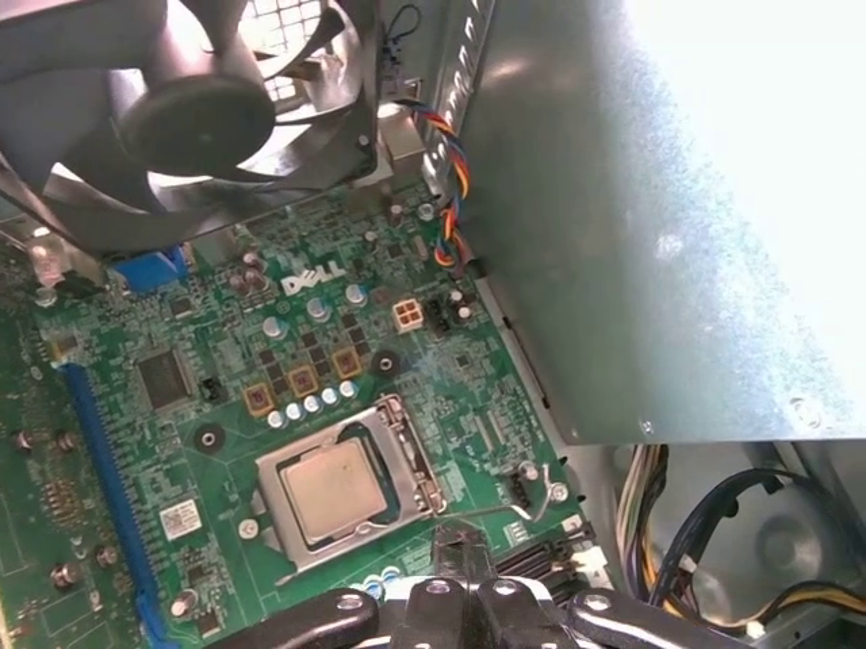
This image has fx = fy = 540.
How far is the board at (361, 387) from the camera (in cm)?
21.4
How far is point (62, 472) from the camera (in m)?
0.171
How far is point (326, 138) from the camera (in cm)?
16.9
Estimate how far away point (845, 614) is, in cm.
22.2
